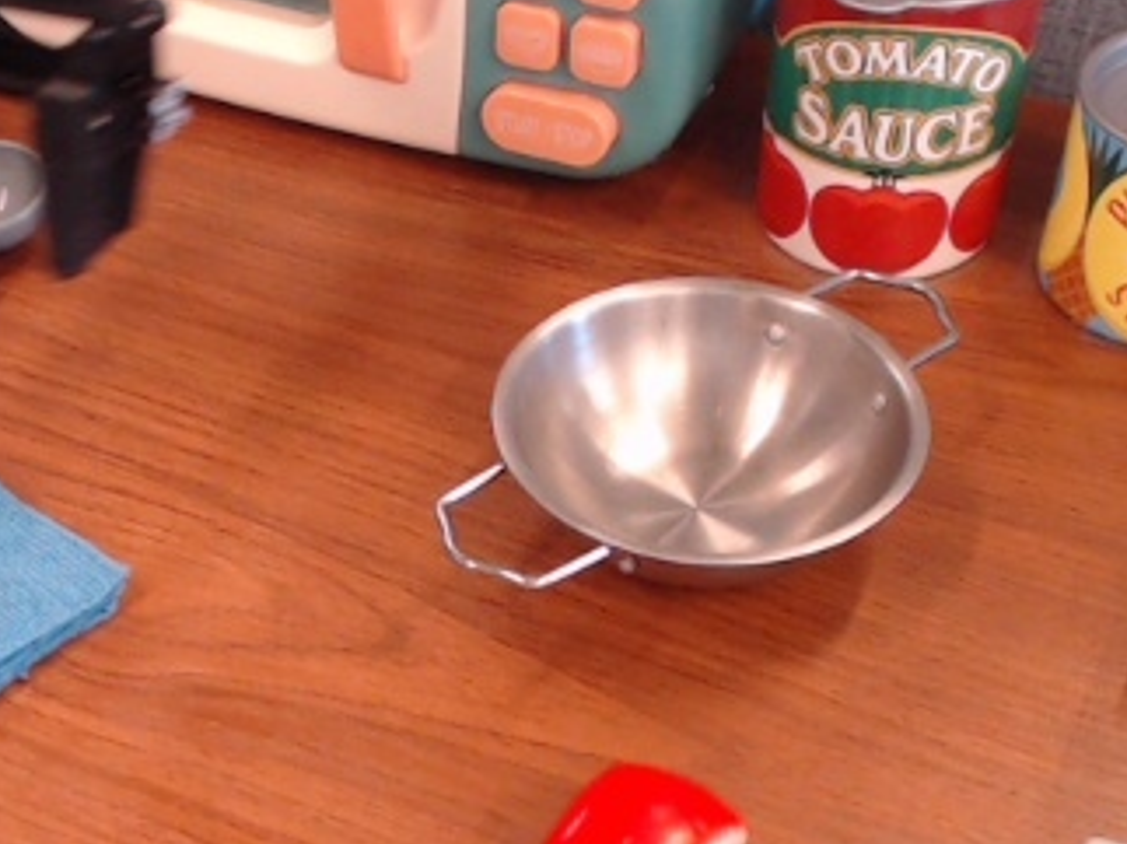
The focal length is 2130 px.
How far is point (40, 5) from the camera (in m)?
0.438
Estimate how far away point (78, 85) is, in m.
0.444
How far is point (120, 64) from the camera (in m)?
0.449
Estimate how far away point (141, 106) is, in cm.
45.0
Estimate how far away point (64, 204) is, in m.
0.466
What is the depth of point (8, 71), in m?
0.459
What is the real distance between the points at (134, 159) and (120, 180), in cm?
0.7
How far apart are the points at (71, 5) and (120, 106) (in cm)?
2.4
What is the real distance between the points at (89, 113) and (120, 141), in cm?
1.5
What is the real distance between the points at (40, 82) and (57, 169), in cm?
1.9
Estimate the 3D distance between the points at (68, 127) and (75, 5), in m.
0.025
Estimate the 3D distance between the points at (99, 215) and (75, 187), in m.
0.009
